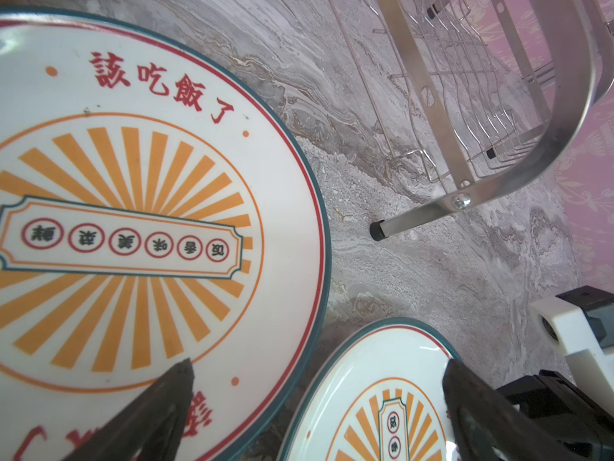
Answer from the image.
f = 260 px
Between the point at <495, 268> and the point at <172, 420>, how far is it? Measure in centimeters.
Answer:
Roughly 38.1 cm
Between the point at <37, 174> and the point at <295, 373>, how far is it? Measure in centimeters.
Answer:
Roughly 14.8 cm
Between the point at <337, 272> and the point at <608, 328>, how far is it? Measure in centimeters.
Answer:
Roughly 18.4 cm
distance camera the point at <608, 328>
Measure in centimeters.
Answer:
Roughly 16.4 cm
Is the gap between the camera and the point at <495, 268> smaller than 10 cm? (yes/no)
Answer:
No
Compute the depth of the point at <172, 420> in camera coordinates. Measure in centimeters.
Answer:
Roughly 8.5 cm
